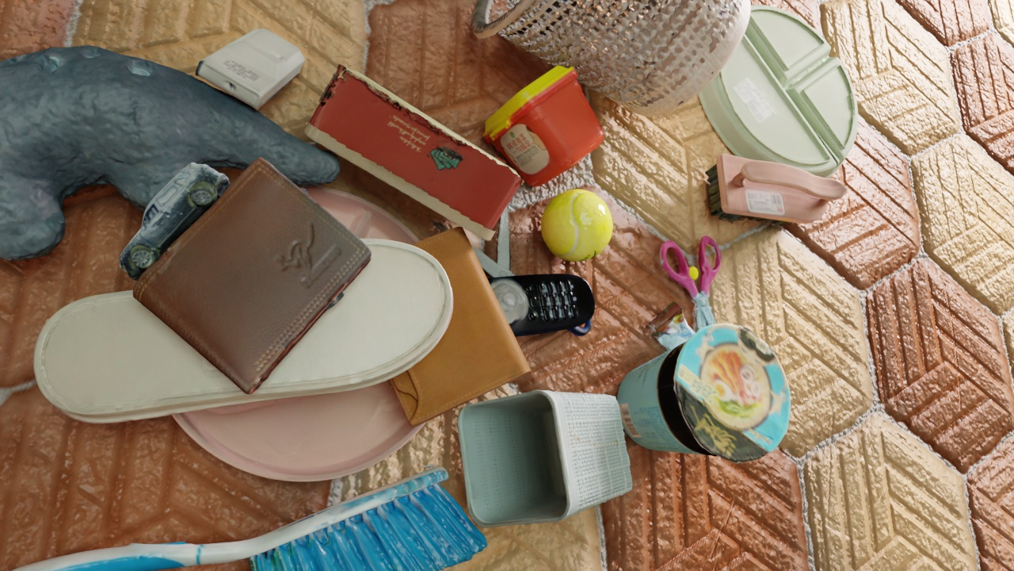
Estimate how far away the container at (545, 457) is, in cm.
56.1
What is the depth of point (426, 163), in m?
0.553
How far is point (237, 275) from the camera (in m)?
0.456
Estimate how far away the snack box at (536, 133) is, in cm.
66.0
